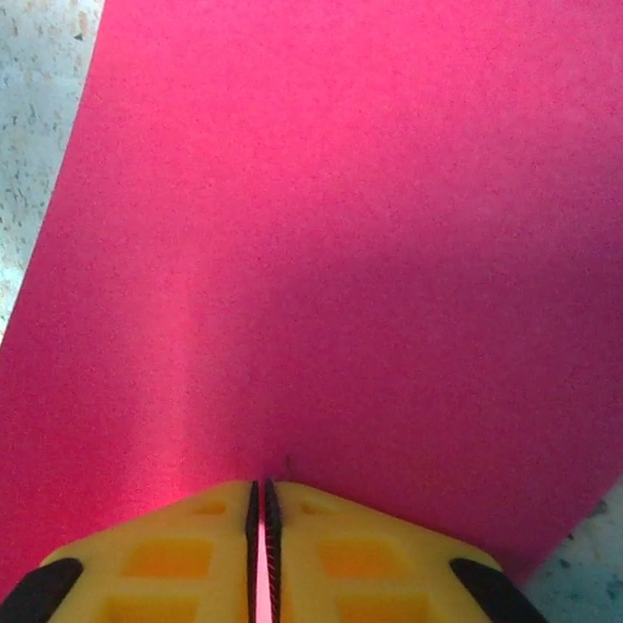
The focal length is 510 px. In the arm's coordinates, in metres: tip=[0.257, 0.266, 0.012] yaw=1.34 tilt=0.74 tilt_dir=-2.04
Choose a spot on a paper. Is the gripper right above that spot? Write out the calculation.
Paper: pixel (357, 234)
Where the gripper would land: (280, 491)
Gap right in the picture: about 0.016 m
Gap up in the picture: about 0.051 m
Picture right, in the arm's axes = (cos(yaw), sin(yaw)) = (cos(1.34), sin(1.34)) = (0.229, 0.973)
Picture up, in the arm's axes = (-sin(yaw), cos(yaw)) = (-0.973, 0.229)
Move = gap right * picture right + gap up * picture up = 0.016 * (0.229, 0.973) + 0.051 * (-0.973, 0.229) = (-0.046, 0.027) m
Goal = tip + move = (0.257, 0.266) + (-0.046, 0.027) = (0.211, 0.293) m
Distance to move = sqrt((-0.046)^2 + 0.027^2) = 0.053 m
Lined up (within 0.02 m)? 0.053 >= 0.02, so no
